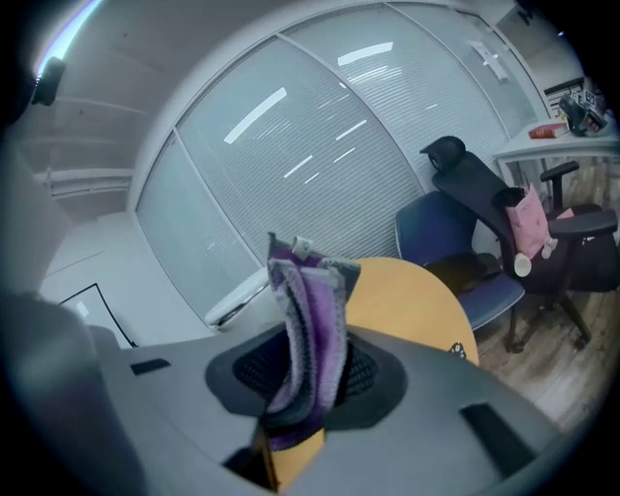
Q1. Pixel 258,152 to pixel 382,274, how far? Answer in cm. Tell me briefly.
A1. Looks like 89.4 centimeters.

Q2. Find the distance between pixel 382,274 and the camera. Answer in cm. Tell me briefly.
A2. The depth is 45.1 centimeters.

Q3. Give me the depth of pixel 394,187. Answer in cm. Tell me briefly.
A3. Its depth is about 69.4 centimeters.

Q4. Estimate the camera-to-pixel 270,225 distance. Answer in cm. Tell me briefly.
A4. Close to 86.1 centimeters.

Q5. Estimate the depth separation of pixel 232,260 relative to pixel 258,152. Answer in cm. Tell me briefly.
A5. Around 21.4 centimeters, I think.

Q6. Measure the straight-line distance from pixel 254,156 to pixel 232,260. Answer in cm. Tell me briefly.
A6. Estimated: 69.9 centimeters.

